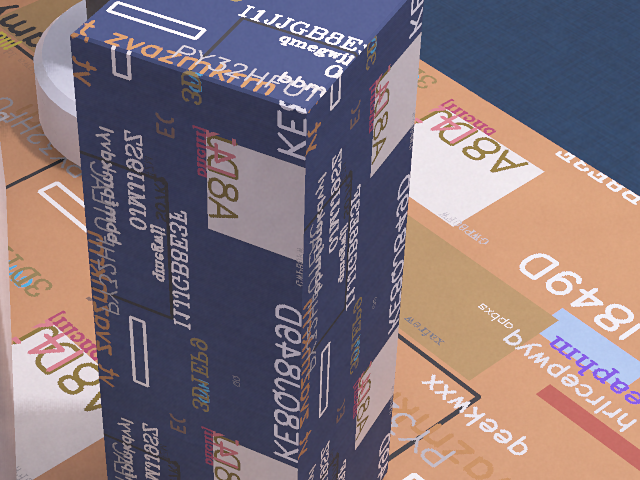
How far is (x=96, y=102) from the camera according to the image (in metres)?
0.469

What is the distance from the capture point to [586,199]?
74.5cm

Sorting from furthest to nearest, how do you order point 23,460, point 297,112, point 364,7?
1. point 23,460
2. point 364,7
3. point 297,112

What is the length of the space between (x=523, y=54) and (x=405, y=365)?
4.432ft

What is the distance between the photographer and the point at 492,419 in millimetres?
644

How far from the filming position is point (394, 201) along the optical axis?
52.5 centimetres

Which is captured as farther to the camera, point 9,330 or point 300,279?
point 9,330

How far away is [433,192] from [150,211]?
0.279 meters

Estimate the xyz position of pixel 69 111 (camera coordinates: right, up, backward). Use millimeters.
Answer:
(-108, 55, -732)

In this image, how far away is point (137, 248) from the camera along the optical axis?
0.497m

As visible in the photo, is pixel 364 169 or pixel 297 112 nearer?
pixel 297 112

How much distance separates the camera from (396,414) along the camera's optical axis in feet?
2.115

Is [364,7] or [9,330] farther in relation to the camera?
[9,330]

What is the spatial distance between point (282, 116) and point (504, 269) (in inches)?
11.30

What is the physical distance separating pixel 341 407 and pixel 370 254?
2.18 inches

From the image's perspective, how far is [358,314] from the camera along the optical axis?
52.8 cm

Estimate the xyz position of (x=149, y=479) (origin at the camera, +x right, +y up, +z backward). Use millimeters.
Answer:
(-57, -80, -564)

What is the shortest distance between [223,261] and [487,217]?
27.1 cm

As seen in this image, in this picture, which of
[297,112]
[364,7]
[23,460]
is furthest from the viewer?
[23,460]

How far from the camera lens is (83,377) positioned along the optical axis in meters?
0.655

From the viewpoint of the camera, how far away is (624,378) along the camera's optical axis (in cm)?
66.2

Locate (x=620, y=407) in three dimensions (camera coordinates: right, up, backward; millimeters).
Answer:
(115, -64, -650)

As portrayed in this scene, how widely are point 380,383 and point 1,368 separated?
0.129 metres
